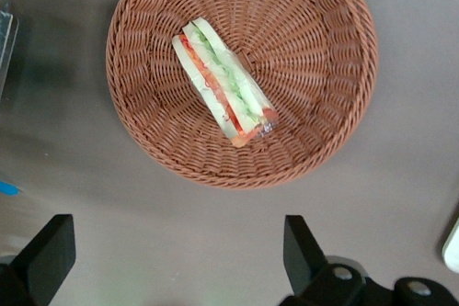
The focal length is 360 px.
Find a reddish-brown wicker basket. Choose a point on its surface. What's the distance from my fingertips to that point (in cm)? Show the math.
Where the fingertips would meet: pixel (182, 220), depth ≈ 16.3 cm
Reddish-brown wicker basket: pixel (282, 4), depth ≈ 39.8 cm
Forward = object depth − fingertip depth = 39.8 − 16.3 = 23.5 cm
Right of the fingertips ≈ 9.5 cm
Down from the fingertips ≈ -16.6 cm
Straight-line distance = √(forward² + right² + down²) = √(23.5² + 9.5² + (-16.6)²) = 30.3 cm
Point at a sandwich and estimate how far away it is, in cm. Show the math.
Location: (244, 112)
Opposite edges: (202, 95), (243, 68)
Apparent size = √((243 − 202)² + (95 − 68)²) = 49 px
Real size ≈ 4.9 cm
Depth = focal length × real size ÷ apparent size = 360 × 4.9 ÷ 49 = 36.0 cm
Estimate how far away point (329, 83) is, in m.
0.422
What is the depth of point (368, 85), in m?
0.378
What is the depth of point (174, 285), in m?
0.579
